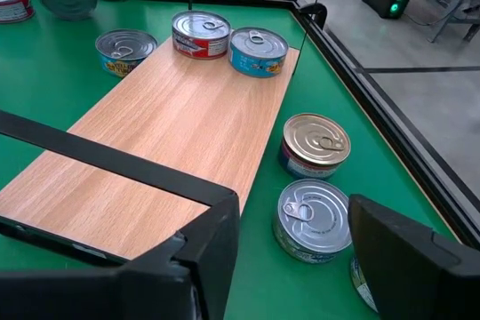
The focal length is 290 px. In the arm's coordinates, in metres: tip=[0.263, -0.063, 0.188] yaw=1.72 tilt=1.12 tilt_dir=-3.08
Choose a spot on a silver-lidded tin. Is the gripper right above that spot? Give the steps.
Silver-lidded tin: at (313, 218)
Going straight down, the gripper lands: below the picture
Error right in the picture ~ 0.071 m
Error up in the picture ~ 0.102 m
Picture right, in the arm's axes = (cos(yaw), sin(yaw)) = (cos(1.72), sin(1.72)) = (-0.149, 0.989)
Picture up, in the arm's axes = (-sin(yaw), cos(yaw)) = (-0.989, -0.149)
Move = error right * picture right + error up * picture up = 0.071 * (-0.149, 0.989) + 0.102 * (-0.989, -0.149) = (-0.111, 0.055) m
Target = tip + move = (0.263, -0.063) + (-0.111, 0.055) = (0.152, -0.008) m
Distance to move = sqrt((-0.111)**2 + 0.055**2) = 0.124 m
Lined up (within 0.02 m)? 0.124 >= 0.02, so no
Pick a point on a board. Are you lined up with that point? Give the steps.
Board: at (158, 142)
Going straight down, the gripper lands: below the picture
Error right in the picture ~ -0.097 m
Error up in the picture ~ 0.160 m
Picture right, in the arm's axes = (cos(yaw), sin(yaw)) = (cos(1.72), sin(1.72)) = (-0.149, 0.989)
Picture up, in the arm's axes = (-sin(yaw), cos(yaw)) = (-0.989, -0.149)
Move = error right * picture right + error up * picture up = -0.097 * (-0.149, 0.989) + 0.160 * (-0.989, -0.149) = (-0.144, -0.120) m
Target = tip + move = (0.263, -0.063) + (-0.144, -0.120) = (0.119, -0.183) m
Distance to move = sqrt((-0.144)**2 + (-0.120)**2) = 0.187 m
Lined up (within 0.02 m)? 0.187 >= 0.02, so no
